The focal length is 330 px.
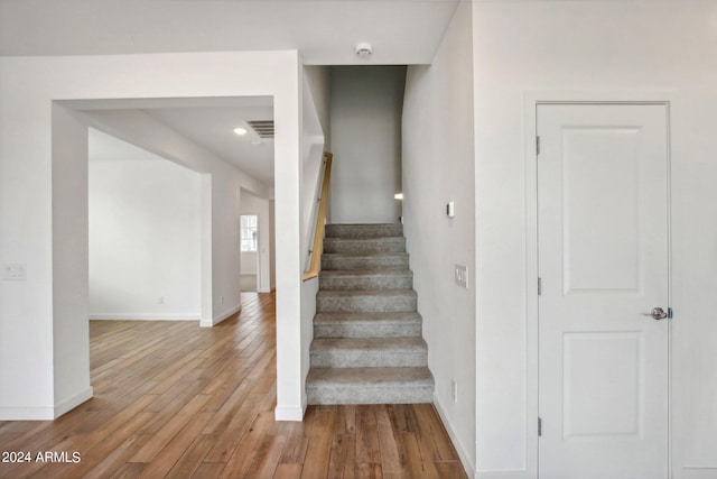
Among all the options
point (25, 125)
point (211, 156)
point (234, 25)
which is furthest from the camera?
point (211, 156)

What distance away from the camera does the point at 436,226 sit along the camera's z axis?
2.44 metres

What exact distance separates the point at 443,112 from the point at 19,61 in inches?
120

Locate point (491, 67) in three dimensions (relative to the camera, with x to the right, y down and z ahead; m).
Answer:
(0.68, -0.88, 1.70)

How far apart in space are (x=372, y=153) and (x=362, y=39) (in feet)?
10.4

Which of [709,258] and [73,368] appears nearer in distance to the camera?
[709,258]

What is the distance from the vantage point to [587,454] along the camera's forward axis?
5.66 feet

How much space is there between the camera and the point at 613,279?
1.73 metres

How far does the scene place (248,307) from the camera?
645 cm

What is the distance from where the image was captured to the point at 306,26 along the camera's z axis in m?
2.04

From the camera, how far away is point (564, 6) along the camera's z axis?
1717 millimetres

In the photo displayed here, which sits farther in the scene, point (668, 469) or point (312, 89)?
point (312, 89)

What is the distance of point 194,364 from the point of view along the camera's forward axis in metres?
3.49

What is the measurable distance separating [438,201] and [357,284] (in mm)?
1465

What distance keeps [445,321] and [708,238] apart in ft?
4.81

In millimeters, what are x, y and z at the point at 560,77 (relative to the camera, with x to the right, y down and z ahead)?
(1055, -842, 1731)

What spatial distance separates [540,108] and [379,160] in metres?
3.71

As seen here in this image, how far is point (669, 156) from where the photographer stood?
174 cm

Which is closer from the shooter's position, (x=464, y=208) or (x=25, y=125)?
(x=464, y=208)

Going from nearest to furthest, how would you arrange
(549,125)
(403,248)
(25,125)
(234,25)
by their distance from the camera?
(549,125) → (234,25) → (25,125) → (403,248)

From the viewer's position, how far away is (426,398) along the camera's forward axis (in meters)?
2.54

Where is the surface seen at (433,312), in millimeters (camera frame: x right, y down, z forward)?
(575, 562, 2561)

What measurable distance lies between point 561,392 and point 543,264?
26.4 inches
